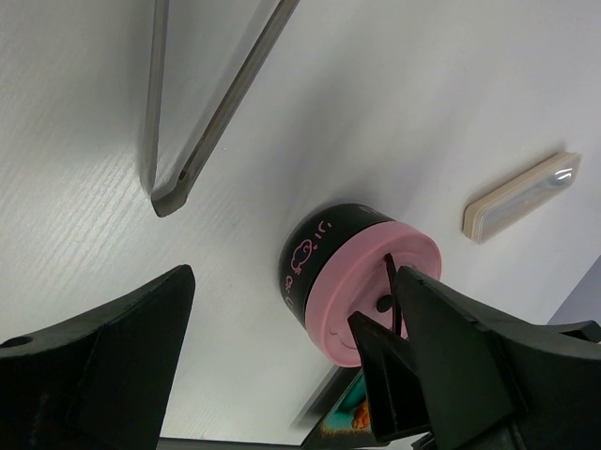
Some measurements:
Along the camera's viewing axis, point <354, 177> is 31.4 cm out.
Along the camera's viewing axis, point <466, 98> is 34.6 cm out.
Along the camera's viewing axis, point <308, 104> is 26.1 cm out.
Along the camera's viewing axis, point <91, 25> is 17.9 cm out.
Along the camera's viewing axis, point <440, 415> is 10.8 cm out.
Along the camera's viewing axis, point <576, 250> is 68.5 cm out.
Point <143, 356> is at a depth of 10.1 cm.
